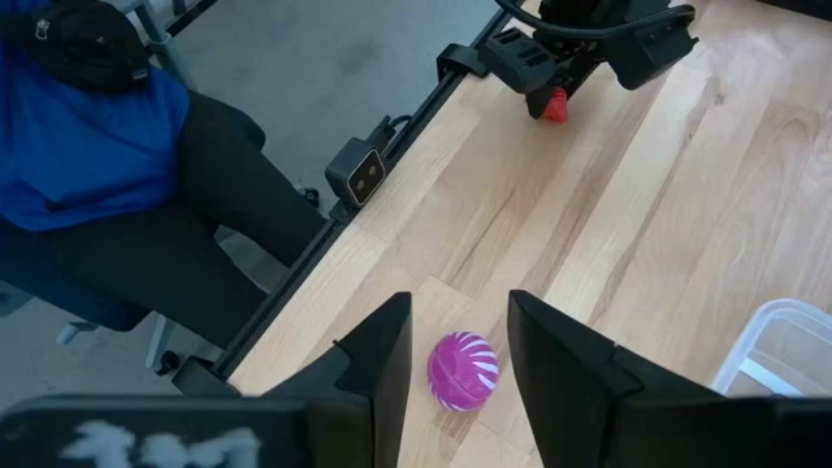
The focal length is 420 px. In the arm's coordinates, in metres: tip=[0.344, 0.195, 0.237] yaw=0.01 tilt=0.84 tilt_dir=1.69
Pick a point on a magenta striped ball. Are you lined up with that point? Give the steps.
Magenta striped ball: at (463, 365)
Spot straight below the gripper: (466, 396)
Error right in the image ≈ -0.001 m
Error up in the image ≈ 0.019 m
Image right, in the arm's axes = (cos(yaw), sin(yaw)) = (cos(0.01), sin(0.01)) = (1.000, 0.010)
Image up, in the arm's axes = (-sin(yaw), cos(yaw)) = (-0.010, 1.000)
Move = error right * image right + error up * image up = -0.001 * (1.000, 0.010) + 0.019 * (-0.010, 1.000) = (-0.001, 0.019) m
Goal = tip + move = (0.344, 0.195) + (-0.001, 0.019) = (0.343, 0.214) m
Distance to move = sqrt((-0.001)^2 + 0.019^2) = 0.019 m
Lined up (within 0.02 m)? 0.019 < 0.02, so yes
